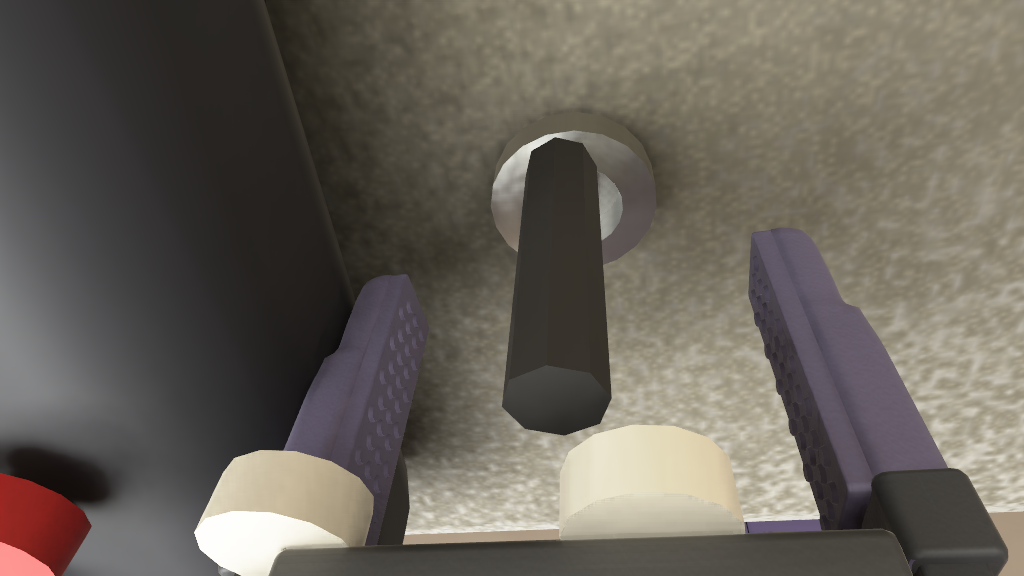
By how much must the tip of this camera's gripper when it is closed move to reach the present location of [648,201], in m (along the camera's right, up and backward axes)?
(0.014, 0.017, 0.005)

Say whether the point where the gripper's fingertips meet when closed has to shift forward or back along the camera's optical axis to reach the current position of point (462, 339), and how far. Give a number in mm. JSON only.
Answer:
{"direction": "forward", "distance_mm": 39}

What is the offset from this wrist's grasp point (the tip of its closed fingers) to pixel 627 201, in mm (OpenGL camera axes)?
(10, 16, 5)

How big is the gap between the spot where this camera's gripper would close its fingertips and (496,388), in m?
0.062

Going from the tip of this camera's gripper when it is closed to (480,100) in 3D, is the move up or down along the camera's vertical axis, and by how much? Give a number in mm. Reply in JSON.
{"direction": "up", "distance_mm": 36}

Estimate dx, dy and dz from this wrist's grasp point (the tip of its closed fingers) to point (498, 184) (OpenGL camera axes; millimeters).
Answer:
(-16, 20, 5)

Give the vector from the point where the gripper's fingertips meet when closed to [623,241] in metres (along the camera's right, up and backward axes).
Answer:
(0.010, 0.009, -0.002)

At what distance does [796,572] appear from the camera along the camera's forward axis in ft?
0.199

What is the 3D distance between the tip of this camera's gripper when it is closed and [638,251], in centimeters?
2.3

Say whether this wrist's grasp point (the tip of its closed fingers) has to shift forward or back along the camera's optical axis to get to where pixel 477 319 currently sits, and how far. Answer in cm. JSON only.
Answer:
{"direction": "forward", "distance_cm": 3.4}

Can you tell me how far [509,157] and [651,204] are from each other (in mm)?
30

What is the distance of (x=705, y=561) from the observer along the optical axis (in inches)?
2.48

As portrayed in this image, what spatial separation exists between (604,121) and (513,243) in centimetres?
3.2

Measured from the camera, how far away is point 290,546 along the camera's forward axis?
0.244 feet

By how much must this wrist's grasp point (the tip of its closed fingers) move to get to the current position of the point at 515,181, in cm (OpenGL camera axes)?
(-1.3, 2.0, 0.6)

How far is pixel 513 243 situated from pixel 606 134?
0.031m

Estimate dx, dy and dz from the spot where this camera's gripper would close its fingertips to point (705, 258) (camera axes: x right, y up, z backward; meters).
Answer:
(0.032, 0.006, -0.015)

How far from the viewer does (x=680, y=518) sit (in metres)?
0.064

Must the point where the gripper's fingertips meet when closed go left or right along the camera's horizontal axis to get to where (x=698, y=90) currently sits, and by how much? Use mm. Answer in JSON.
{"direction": "right", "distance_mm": 22}

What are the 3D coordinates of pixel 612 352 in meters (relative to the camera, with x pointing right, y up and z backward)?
(0.027, -0.018, -0.168)
